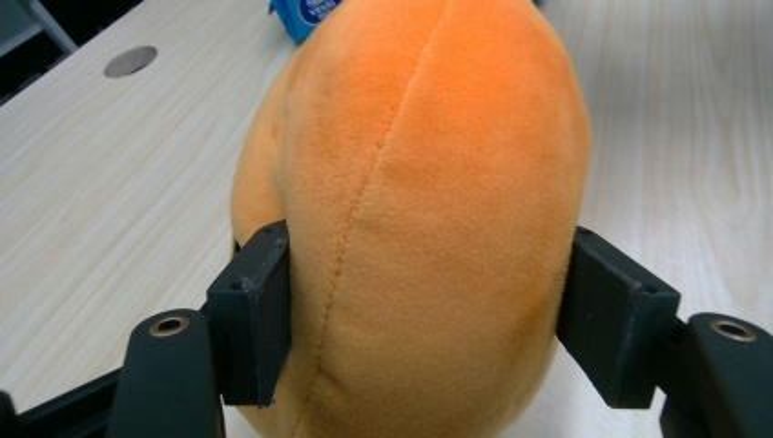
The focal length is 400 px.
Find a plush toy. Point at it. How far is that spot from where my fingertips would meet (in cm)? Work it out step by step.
Where the fingertips would meet: at (422, 242), depth ≈ 11.2 cm
Plush toy: at (414, 157), depth ≈ 7.0 cm
Forward = object depth - fingertip depth = 7.0 - 11.2 = -4.2 cm
Right of the fingertips ≈ -0.5 cm
Down from the fingertips ≈ -1.7 cm
Total distance = √(forward² + right² + down²) = √((-4.2)² + (-0.5)² + (-1.7)²) = 4.6 cm
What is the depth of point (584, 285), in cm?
8.2
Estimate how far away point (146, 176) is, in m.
0.257
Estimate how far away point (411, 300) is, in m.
0.072
